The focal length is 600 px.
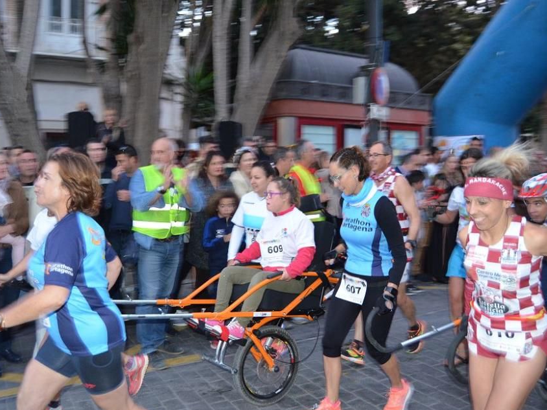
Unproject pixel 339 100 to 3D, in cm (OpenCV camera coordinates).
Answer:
(156, -246, 1423)

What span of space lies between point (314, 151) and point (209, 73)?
7749 mm

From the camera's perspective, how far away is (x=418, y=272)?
30.8 ft

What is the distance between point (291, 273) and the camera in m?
4.63

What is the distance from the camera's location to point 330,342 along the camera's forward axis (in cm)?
409

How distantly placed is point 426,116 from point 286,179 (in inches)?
492

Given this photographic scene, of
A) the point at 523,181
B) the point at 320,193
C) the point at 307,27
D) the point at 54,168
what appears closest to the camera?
the point at 54,168

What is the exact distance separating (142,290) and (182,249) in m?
0.55

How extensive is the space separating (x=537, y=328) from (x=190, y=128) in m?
13.1

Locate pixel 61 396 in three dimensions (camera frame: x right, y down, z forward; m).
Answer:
(-1.61, 1.46, 4.52)

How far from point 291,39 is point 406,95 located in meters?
6.70

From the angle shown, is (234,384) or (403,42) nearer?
(234,384)

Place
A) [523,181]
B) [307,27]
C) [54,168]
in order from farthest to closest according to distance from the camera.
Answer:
1. [307,27]
2. [523,181]
3. [54,168]

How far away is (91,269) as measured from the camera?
282cm

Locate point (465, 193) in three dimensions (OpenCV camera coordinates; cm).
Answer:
(104, -6, 331)

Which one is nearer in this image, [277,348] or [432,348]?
[277,348]

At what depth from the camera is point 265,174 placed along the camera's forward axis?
215 inches

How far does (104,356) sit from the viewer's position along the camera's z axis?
9.34 feet

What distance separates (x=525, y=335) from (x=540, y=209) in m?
1.46

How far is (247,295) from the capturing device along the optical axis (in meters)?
4.50

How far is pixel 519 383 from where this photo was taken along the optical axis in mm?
3003

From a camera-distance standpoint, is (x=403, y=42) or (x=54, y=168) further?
(x=403, y=42)

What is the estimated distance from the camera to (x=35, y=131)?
298 inches
